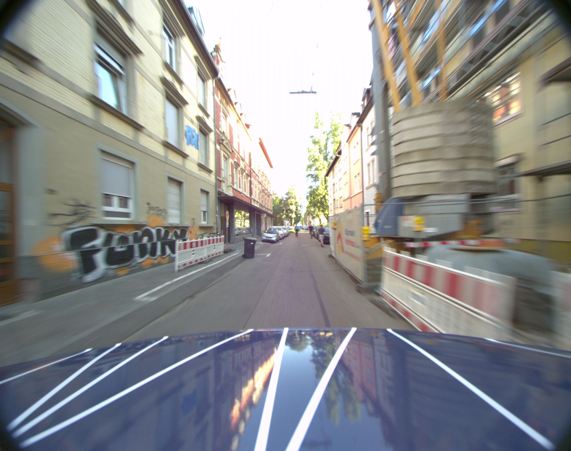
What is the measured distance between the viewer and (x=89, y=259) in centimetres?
523

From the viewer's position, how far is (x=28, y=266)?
408cm

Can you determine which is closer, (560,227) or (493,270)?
(493,270)

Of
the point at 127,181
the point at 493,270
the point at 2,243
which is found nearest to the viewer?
the point at 493,270

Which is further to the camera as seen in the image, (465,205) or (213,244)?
(213,244)

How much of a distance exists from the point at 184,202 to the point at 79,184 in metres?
4.73

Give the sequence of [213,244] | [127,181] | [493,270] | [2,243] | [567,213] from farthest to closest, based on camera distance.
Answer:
1. [213,244]
2. [127,181]
3. [567,213]
4. [2,243]
5. [493,270]

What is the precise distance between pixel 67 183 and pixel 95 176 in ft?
2.59

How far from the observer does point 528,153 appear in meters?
5.52

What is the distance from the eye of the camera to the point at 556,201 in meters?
4.94

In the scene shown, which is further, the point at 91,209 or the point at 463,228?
the point at 91,209

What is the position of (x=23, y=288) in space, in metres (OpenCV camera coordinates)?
(-5.40, 1.24, 4.11)

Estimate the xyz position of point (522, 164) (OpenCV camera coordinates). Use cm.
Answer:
(666, -178, 565)

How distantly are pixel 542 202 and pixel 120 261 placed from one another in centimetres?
1078

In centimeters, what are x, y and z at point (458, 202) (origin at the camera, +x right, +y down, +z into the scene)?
(403, -60, 470)

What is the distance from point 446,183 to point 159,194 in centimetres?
959

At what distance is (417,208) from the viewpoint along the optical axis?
5.17 meters

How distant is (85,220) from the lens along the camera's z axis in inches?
207

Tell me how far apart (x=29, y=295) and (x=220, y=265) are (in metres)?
5.32

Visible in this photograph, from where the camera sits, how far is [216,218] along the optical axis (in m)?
13.6

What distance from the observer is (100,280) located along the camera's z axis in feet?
18.1

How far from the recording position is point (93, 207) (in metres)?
5.53

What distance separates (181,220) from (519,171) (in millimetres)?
12562
